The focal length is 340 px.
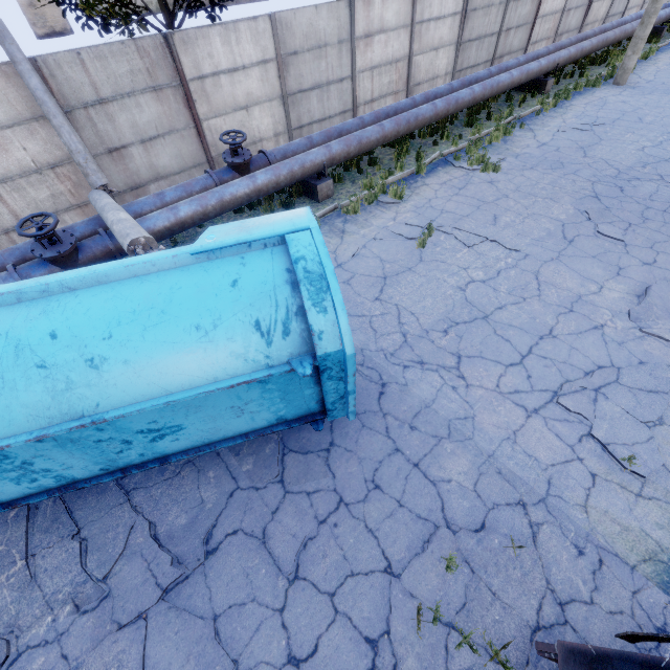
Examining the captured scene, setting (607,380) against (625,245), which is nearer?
(607,380)

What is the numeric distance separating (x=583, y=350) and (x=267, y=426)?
207 inches

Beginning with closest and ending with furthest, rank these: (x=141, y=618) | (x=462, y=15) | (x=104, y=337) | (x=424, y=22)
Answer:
1. (x=104, y=337)
2. (x=141, y=618)
3. (x=424, y=22)
4. (x=462, y=15)

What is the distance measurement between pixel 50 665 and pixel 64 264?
19.5ft

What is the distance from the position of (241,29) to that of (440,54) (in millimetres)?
8809

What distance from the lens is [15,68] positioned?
6.61 meters

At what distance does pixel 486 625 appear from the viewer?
3.43 meters

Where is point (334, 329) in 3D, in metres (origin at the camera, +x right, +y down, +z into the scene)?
(0.00, -0.05, 3.19)

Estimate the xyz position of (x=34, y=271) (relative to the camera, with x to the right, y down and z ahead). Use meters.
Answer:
(-5.53, -1.16, 6.16)

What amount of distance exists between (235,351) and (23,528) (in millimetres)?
4013

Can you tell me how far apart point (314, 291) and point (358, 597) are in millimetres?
3349

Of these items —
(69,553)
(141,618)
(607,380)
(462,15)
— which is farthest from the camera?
(462,15)

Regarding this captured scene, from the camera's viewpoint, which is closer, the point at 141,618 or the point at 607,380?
the point at 141,618

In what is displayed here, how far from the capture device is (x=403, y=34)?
38.8 ft

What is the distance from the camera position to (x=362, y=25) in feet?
35.1

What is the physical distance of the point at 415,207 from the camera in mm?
9000

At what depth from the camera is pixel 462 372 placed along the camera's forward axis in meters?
5.48

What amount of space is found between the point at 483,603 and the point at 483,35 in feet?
63.9

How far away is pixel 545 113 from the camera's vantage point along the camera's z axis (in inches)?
508

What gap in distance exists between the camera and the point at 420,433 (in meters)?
4.84

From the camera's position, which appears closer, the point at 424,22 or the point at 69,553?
the point at 69,553

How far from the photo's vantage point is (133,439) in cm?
364

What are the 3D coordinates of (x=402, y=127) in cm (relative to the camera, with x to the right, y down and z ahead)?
(203, -625, 1007)
